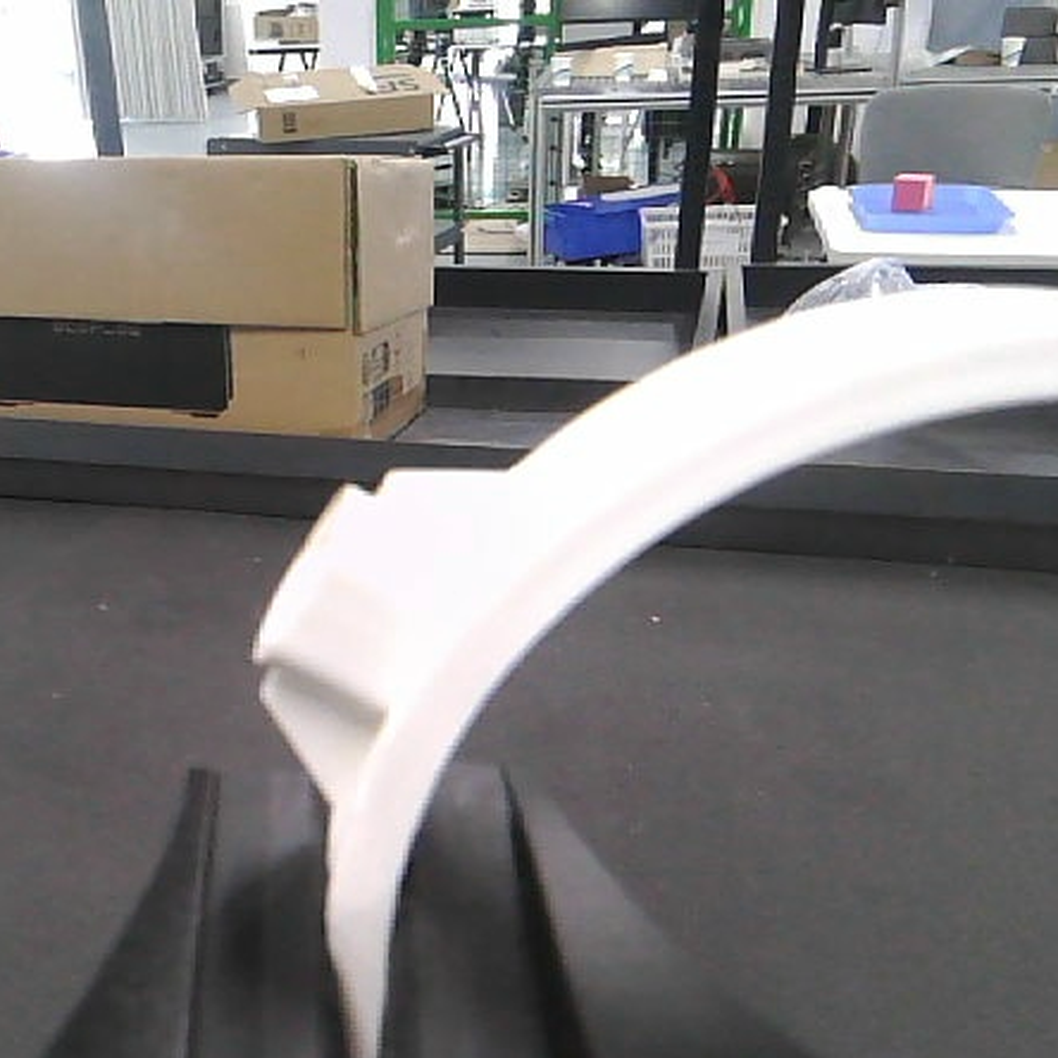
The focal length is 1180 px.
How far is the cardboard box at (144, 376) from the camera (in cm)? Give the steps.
Real size ≈ 8.4 cm
Endpoints: (144, 325), (144, 425)
Apparent size = 425 − 325 = 100 px
Distance from the camera = focal length × real size / apparent size = 1180 × 8.4 / 100 = 99.1 cm
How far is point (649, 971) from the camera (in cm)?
7.9
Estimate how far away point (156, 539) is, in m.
0.971
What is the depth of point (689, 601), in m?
0.831
